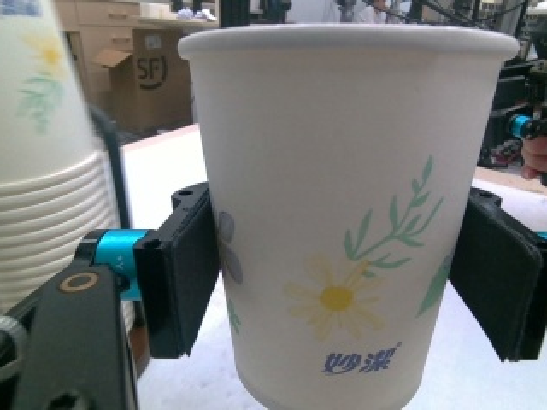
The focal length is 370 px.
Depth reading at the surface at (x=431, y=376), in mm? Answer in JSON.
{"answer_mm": 209}
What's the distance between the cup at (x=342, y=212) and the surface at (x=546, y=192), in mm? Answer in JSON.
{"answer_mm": 520}
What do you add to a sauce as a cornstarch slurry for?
to thicken it
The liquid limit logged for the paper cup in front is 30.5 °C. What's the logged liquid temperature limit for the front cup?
30.5 °C
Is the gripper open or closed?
It's partly open, with the jaws spread on either side of a cup.
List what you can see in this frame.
A floral paper cup, a stack of similar cups, black gripper jaws, a white table surface, a cardboard box marked SF, and part of a hand at the right edge.
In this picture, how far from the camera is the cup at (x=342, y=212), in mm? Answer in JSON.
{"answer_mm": 68}
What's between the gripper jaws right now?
a paper cup with a flower print
